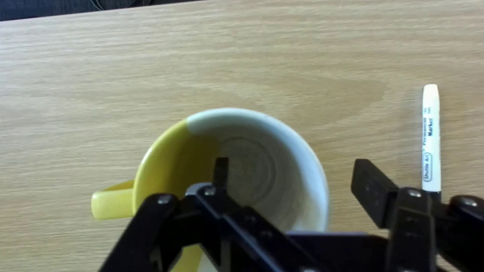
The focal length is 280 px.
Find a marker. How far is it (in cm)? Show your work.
Pixel: (431, 140)
Edges: (431, 84), (431, 192)
Size in the image = 192 - 84 = 108 px
Physical size ~ 8.7 cm
Distance = focal length * physical size / size in the image = 280 * 8.7 / 108 = 22.6 cm
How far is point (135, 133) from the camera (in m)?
0.246
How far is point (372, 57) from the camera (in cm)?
23.0
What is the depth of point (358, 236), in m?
0.095
